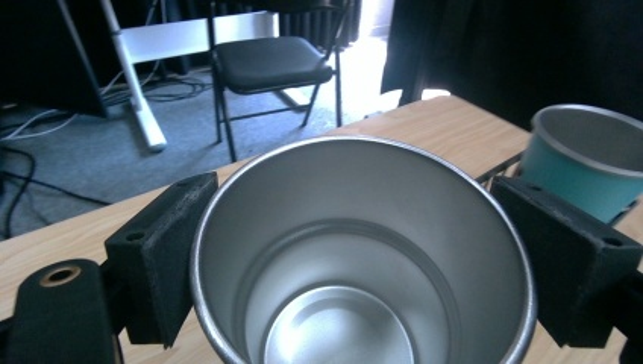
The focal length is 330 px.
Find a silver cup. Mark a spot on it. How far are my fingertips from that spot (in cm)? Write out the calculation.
Where the fingertips would meet: at (349, 203), depth ≈ 11.4 cm
Silver cup: at (364, 250), depth ≈ 11.4 cm
Ahead = object depth - fingertip depth = 11.4 - 11.4 = 0.0 cm
Right of the fingertips ≈ 0.5 cm
Down from the fingertips ≈ 1.6 cm
Total distance = √(ahead² + right² + down²) = √(0.0² + 0.5² + 1.6²) = 1.7 cm
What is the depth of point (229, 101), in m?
1.763
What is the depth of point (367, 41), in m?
2.505
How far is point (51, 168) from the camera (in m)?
1.321
